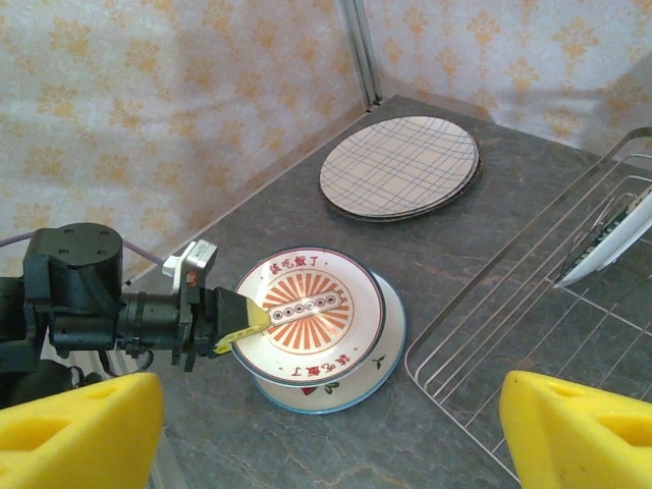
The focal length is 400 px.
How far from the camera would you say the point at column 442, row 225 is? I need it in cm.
58.1 centimeters.

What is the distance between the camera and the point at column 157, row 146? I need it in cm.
69.8 centimeters.

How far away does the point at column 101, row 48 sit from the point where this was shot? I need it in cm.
58.6 centimeters.

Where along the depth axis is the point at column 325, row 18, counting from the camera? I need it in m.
0.776 meters.

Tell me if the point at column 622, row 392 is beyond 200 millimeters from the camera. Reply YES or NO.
YES.

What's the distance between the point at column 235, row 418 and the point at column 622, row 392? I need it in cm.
40.9 centimeters.

